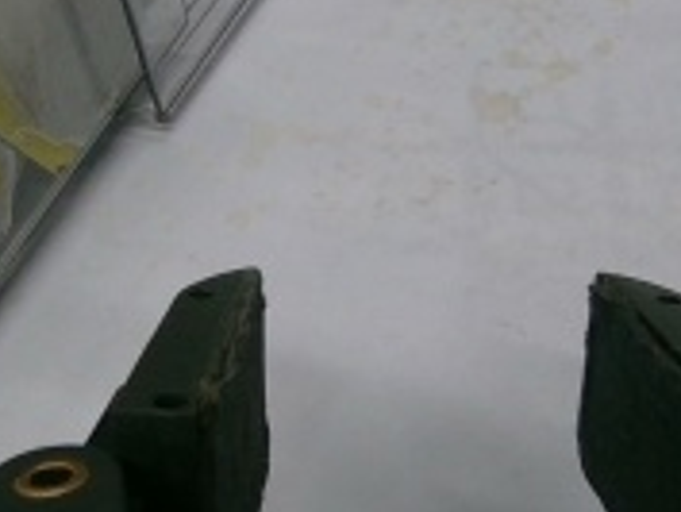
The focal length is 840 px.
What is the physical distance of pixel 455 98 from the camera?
0.182m

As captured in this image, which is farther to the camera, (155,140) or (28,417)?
(155,140)

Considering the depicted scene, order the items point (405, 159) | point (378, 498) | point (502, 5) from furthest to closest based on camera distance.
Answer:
1. point (502, 5)
2. point (405, 159)
3. point (378, 498)

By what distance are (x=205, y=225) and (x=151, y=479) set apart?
9.6cm

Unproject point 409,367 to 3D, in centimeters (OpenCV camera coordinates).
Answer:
(1.2, 1.9, 14.0)

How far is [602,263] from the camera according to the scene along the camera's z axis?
150mm

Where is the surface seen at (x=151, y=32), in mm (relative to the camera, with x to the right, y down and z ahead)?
(-40, -47, 180)

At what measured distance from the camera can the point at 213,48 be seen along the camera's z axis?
0.199 meters

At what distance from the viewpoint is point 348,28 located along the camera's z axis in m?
0.202

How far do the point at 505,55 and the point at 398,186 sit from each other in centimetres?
4.7

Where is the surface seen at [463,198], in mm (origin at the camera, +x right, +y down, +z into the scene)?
(24, -11, 163)

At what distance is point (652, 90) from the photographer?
0.585ft

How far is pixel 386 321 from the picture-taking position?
146 millimetres

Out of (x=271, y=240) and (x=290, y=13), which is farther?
(x=290, y=13)

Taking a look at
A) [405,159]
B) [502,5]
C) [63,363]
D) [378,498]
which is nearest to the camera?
[378,498]

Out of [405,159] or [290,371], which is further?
[405,159]

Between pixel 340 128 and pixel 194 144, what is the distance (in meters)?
0.031

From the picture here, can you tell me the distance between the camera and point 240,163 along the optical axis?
0.175m

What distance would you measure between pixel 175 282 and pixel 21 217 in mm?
31

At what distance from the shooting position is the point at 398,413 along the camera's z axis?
0.440ft

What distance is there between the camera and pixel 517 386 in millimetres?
136

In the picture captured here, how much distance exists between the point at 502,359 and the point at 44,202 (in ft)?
0.298

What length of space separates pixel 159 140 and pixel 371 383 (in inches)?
3.01
